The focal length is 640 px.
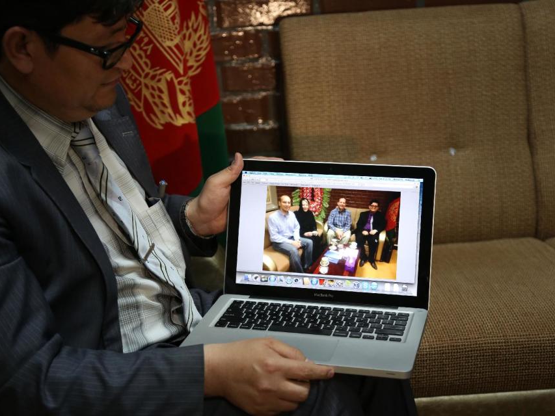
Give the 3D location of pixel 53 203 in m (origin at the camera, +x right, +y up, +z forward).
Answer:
(-0.30, 0.01, 0.85)

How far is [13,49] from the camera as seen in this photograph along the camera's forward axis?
82cm

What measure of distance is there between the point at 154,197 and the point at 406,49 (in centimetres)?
78

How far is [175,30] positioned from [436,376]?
896 millimetres

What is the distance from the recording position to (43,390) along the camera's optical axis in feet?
2.48

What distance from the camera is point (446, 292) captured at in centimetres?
134

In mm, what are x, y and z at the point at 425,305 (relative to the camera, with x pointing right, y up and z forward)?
(233, -154, 1001)

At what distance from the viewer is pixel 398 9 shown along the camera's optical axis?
1.63 meters

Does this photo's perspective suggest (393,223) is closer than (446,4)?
Yes

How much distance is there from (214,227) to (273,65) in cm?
71

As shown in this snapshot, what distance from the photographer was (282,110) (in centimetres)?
175

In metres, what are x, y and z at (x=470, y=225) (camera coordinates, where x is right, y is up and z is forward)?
(0.48, -0.04, 1.58)

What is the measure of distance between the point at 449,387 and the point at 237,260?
0.49 m

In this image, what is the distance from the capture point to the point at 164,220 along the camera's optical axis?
109 centimetres

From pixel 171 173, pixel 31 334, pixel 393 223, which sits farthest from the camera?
pixel 171 173

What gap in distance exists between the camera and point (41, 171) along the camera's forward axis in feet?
2.78

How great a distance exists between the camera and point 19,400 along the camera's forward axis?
29.7 inches

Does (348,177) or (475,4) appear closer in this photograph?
(348,177)

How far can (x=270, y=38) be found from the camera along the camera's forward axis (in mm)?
1689

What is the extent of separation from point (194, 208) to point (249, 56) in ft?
2.26

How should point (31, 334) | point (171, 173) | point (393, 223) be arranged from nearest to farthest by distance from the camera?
1. point (31, 334)
2. point (393, 223)
3. point (171, 173)

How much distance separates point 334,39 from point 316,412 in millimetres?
991

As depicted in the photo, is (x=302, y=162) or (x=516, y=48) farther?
(x=516, y=48)
